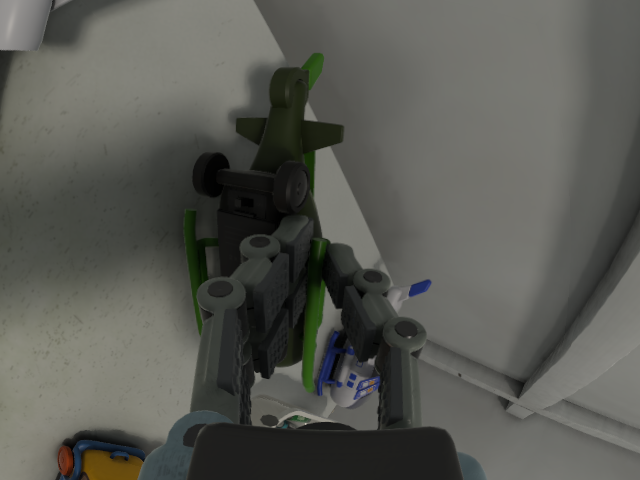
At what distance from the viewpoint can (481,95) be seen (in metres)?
0.199

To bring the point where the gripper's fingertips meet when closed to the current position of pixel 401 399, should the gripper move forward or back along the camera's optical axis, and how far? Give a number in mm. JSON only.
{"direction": "back", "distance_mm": 69}

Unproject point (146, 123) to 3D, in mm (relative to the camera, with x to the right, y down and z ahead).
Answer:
(-102, -69, 160)

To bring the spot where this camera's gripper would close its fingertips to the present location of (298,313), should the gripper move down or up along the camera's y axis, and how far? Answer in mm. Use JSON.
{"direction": "down", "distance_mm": 21}

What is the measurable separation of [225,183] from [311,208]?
4.7 cm

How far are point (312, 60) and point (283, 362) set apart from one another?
0.186 m

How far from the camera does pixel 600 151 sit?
0.159 meters

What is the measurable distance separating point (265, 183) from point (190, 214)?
0.053 metres

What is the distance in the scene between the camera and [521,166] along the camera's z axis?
0.224 metres

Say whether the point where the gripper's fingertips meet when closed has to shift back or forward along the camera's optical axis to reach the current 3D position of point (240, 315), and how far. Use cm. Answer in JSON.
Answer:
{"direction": "back", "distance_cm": 5.4}

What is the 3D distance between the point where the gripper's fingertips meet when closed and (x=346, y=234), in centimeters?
19.6

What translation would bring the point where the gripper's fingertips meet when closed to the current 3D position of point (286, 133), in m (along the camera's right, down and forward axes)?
(-0.015, -0.067, 0.010)

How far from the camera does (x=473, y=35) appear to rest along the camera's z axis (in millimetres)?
164

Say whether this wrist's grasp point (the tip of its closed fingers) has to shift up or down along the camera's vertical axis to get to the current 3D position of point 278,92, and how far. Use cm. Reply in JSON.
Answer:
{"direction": "up", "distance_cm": 8.6}

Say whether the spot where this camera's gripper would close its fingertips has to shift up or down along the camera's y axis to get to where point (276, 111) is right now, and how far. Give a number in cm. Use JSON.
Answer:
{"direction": "up", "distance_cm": 7.9}

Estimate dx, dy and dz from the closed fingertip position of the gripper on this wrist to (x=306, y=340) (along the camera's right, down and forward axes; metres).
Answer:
(-0.005, 0.039, 0.013)

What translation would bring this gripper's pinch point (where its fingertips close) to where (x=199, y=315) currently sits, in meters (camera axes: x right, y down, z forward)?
(-0.074, 0.035, 0.042)

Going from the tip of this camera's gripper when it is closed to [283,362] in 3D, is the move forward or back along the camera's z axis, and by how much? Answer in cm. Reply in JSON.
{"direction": "forward", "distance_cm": 4.3}

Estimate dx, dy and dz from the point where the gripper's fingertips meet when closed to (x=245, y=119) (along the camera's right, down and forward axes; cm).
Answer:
(-4.1, -8.1, 2.5)

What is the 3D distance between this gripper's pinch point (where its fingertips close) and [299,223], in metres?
0.025
